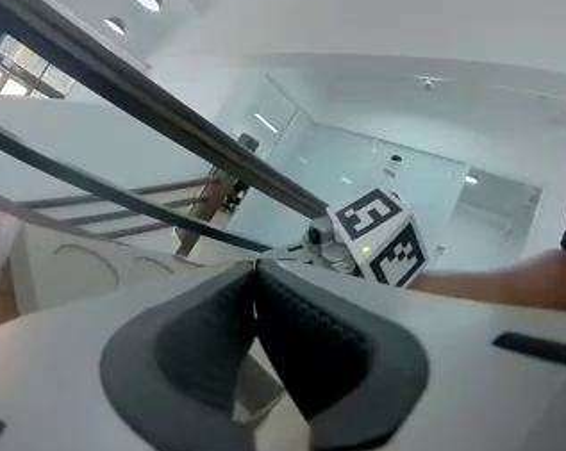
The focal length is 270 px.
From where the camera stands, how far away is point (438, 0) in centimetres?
138.0

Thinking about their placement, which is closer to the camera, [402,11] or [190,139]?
[190,139]

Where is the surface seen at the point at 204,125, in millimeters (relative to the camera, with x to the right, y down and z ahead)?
(-178, -219, 558)

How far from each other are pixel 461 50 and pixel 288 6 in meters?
2.22

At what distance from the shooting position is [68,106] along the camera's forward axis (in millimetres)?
1416

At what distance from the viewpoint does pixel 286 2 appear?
2499mm

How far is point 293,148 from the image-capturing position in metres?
4.48

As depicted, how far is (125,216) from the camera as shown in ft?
6.59

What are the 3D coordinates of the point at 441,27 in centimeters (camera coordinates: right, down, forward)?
(113.6, -123.8, 135.5)

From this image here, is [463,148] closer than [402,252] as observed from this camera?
No

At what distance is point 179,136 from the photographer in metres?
0.54

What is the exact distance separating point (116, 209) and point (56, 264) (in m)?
2.01

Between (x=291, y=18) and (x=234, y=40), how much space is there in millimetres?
1012

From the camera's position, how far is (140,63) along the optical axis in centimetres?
544.6

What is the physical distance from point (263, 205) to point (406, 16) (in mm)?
3295

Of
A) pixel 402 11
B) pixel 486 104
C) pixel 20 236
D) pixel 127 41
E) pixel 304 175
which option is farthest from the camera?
pixel 127 41

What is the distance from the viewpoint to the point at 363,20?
5.787 feet

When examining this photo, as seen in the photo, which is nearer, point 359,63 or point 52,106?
point 52,106

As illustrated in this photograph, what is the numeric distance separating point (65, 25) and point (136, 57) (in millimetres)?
7173

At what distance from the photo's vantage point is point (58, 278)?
8.91 inches

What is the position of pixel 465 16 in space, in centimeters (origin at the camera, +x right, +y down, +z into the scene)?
(128.7, -126.9, 125.8)

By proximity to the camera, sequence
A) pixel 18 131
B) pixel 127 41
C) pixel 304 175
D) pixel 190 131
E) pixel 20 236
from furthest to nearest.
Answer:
pixel 127 41, pixel 304 175, pixel 18 131, pixel 190 131, pixel 20 236

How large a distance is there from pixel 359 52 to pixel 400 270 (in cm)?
206.1
